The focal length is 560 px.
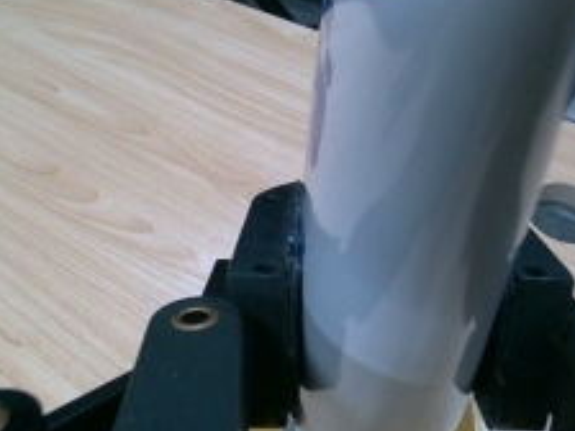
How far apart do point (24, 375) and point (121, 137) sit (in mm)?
180

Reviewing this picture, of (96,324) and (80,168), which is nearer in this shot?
(96,324)

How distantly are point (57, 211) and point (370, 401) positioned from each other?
0.33 meters

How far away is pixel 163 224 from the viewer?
13.82 inches

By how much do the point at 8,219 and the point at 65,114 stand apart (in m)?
0.10

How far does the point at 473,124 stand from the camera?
52 millimetres

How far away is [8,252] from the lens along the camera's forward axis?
347 millimetres

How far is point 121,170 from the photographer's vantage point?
1.266 ft

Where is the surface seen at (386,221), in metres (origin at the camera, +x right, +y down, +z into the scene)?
(0.011, 0.001, 0.061)

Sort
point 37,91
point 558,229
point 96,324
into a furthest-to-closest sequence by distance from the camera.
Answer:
point 37,91 → point 558,229 → point 96,324

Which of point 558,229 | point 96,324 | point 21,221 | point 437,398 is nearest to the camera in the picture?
point 437,398

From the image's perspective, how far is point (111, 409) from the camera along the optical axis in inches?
2.74

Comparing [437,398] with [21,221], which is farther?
[21,221]

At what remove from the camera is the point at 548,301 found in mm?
74

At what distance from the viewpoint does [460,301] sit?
66mm

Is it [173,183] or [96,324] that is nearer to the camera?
[96,324]

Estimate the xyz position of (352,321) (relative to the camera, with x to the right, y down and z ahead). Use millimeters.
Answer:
(8, 14, 71)

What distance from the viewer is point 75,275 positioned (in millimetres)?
331

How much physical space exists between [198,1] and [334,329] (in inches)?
20.08

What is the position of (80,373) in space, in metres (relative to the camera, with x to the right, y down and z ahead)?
(-0.104, 0.080, 0.291)

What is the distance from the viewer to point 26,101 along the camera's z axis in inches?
17.52

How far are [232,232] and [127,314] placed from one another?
0.249 feet

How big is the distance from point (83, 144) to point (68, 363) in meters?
0.17
